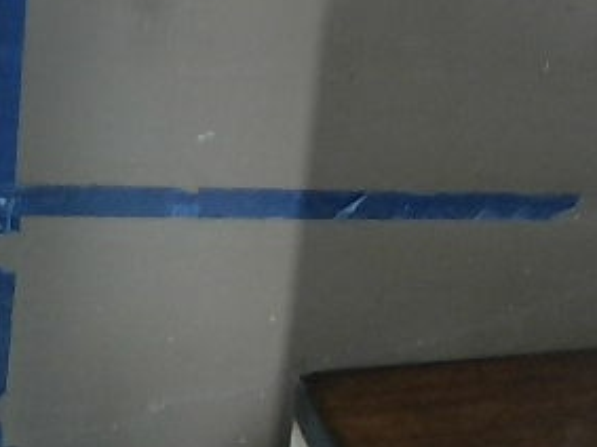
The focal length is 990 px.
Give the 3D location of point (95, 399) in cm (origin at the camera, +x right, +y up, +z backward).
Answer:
(-6.4, -5.5, -31.7)

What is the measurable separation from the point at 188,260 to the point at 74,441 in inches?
2.86

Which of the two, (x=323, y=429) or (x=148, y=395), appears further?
(x=148, y=395)

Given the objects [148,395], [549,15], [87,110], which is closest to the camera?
[87,110]

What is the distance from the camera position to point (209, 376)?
32.6 cm

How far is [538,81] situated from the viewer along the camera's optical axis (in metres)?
0.309

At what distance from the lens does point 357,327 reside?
33.4 centimetres

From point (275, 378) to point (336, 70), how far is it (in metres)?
0.108

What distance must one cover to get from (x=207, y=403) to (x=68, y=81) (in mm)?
123

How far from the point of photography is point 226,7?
267 mm

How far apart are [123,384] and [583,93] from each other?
173 mm

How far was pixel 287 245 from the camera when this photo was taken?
0.310 metres

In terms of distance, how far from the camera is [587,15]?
302 millimetres

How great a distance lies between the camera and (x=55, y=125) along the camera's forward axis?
0.883ft

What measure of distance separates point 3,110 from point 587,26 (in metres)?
0.177

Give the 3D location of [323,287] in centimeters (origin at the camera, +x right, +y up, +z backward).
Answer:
(0.8, -2.0, -32.2)

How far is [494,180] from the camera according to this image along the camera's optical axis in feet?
1.057

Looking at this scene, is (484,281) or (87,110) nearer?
(87,110)

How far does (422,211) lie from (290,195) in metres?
0.046

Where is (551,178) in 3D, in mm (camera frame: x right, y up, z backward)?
(83, 15, -329)

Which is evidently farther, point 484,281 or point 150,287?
point 484,281

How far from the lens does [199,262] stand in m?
0.304

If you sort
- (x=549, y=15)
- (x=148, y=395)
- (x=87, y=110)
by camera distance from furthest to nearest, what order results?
1. (x=148, y=395)
2. (x=549, y=15)
3. (x=87, y=110)
